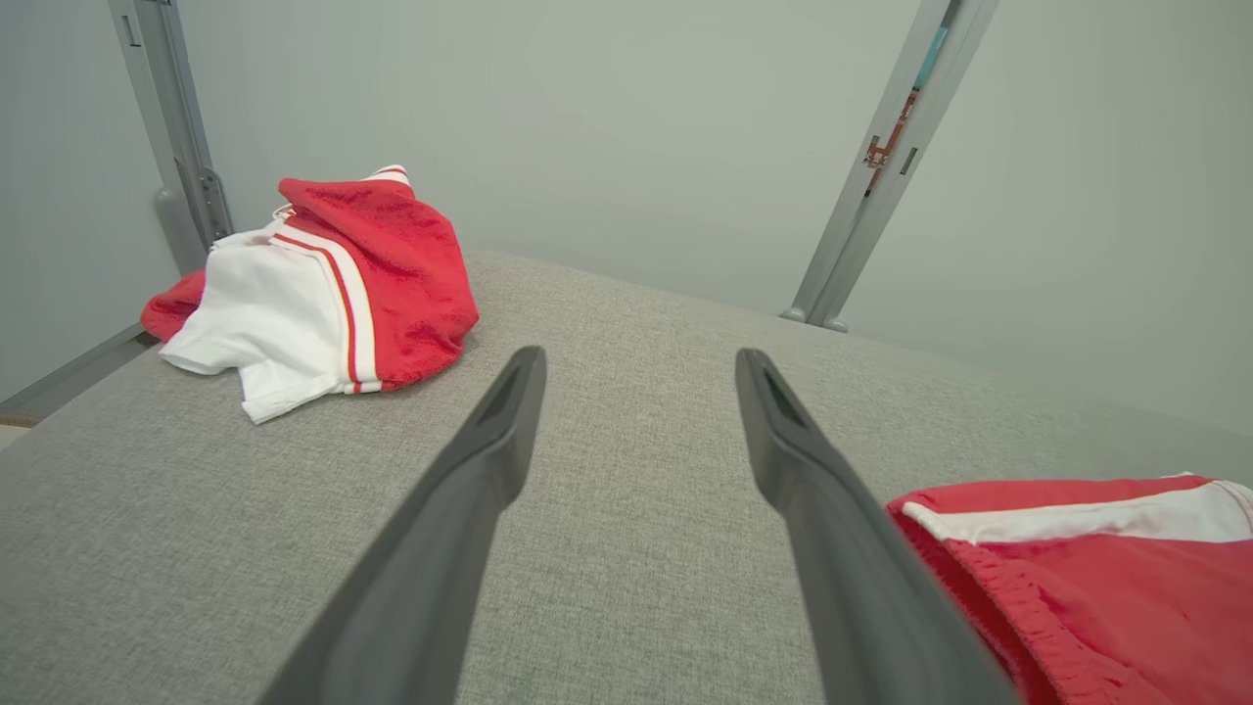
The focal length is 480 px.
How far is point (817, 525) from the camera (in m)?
0.067
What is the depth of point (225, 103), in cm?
70.4
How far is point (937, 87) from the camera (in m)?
0.556
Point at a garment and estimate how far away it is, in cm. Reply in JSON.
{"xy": [324, 305], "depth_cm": 27.8}
